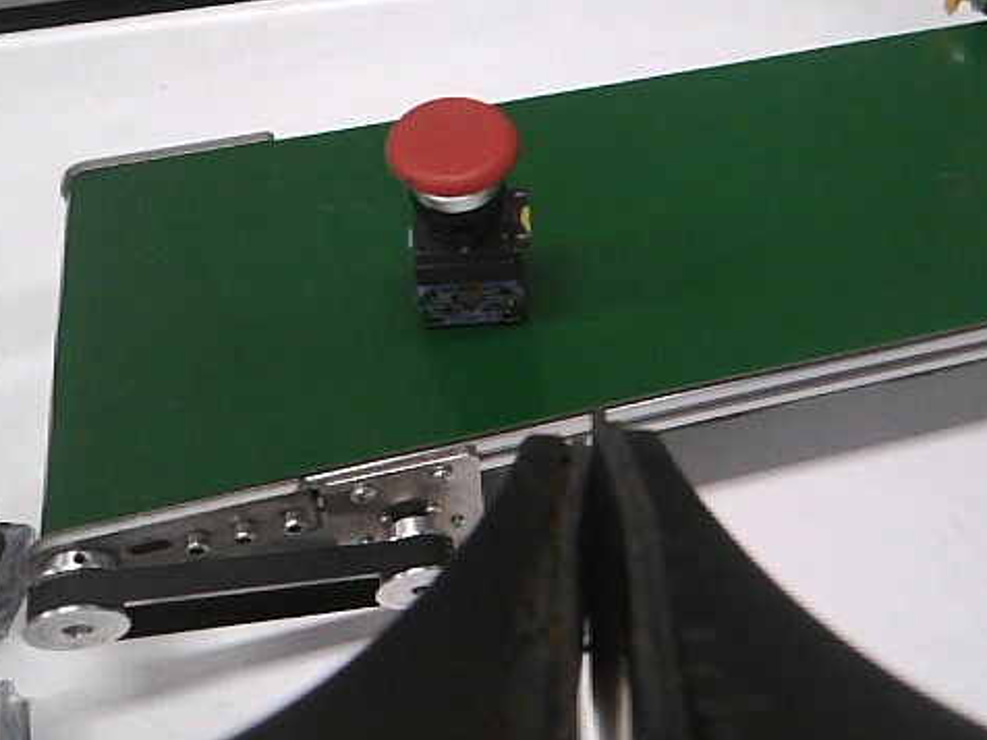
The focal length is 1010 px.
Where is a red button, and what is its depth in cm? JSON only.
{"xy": [455, 146], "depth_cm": 28.1}
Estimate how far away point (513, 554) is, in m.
0.089
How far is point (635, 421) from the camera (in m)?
0.329
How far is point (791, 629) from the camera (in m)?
0.076
